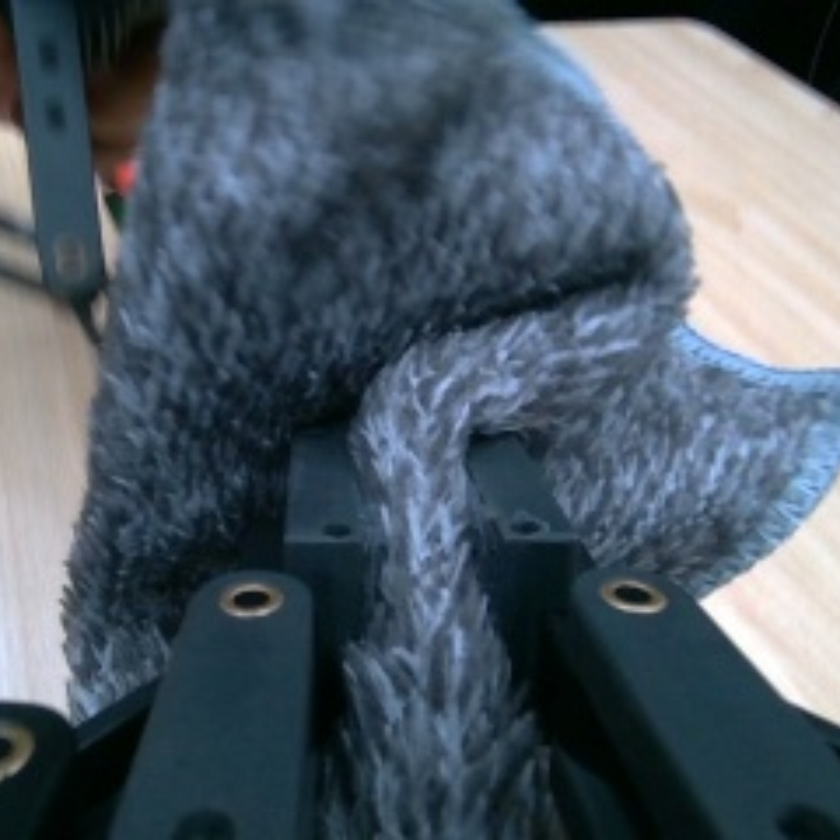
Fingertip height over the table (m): 0.113
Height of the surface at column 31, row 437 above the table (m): 0.000
